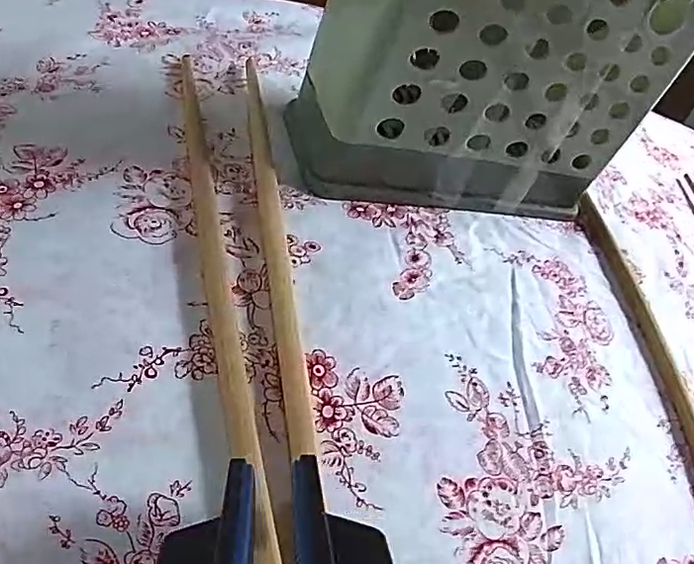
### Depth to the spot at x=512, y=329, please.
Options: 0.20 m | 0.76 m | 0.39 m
0.20 m

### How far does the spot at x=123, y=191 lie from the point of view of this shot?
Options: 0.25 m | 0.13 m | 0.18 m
0.18 m

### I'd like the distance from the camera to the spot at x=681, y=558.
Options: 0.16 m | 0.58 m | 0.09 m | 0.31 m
0.16 m

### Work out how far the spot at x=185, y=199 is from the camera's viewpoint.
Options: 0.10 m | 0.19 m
0.19 m

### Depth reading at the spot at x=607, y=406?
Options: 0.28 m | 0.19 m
0.19 m

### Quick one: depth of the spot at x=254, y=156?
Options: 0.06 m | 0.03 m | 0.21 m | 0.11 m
0.21 m

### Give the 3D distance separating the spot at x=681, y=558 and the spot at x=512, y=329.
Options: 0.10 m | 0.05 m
0.10 m

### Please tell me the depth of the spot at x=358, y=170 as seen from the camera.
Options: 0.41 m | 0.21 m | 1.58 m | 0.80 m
0.21 m

